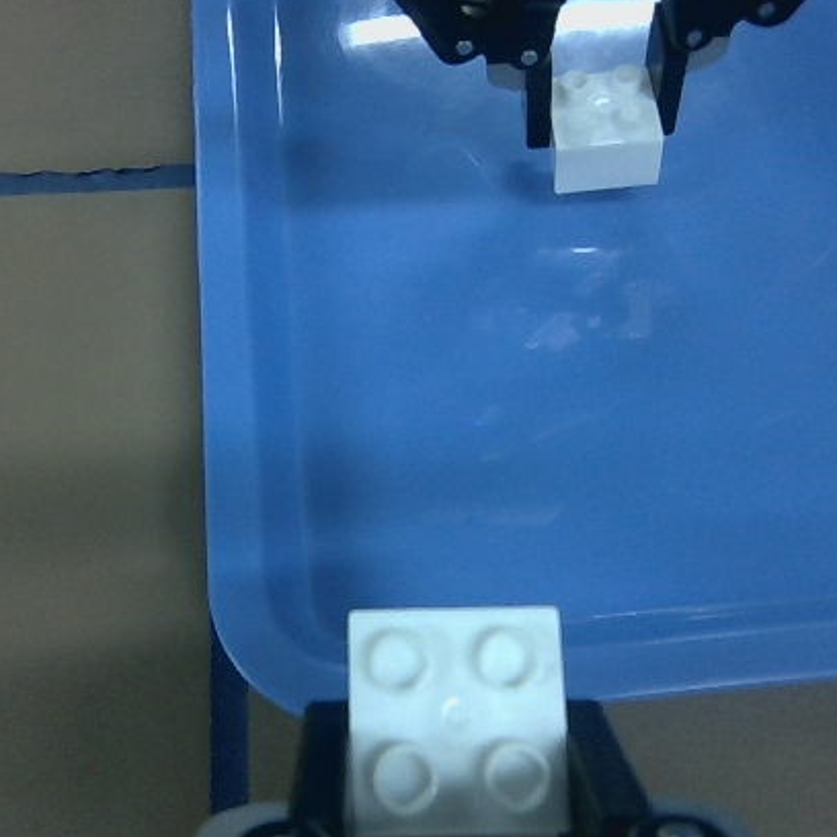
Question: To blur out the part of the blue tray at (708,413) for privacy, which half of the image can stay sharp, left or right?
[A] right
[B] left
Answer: B

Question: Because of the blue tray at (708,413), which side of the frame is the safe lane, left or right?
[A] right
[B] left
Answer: B

